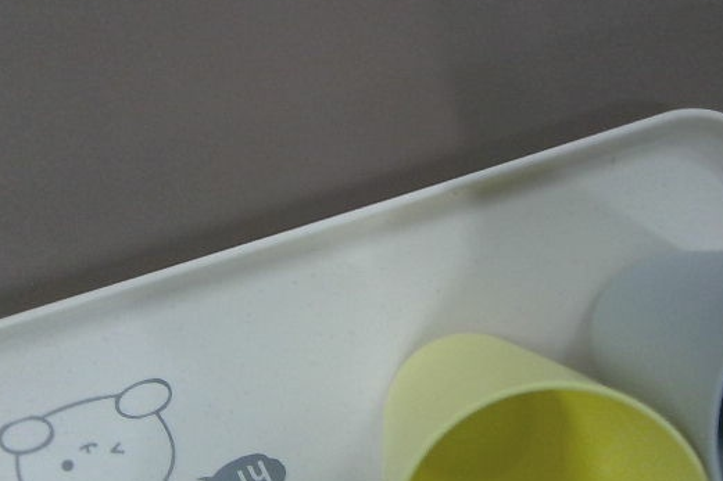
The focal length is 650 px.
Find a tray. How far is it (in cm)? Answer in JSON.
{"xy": [215, 380], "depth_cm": 21.9}
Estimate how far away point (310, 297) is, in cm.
22.0
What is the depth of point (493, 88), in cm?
22.1
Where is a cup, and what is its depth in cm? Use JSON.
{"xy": [493, 427], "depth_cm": 21.9}
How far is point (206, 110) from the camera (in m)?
0.217
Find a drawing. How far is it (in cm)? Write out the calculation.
Pixel: (96, 455)
Opposite edges: (16, 459), (173, 444)
Apparent size = √((173 - 16)² + (459 - 444)²) = 158 px
Physical size ≈ 5.3 cm
Depth = focal length × physical size / apparent size = 650 × 5.3 / 158 = 21.8 cm
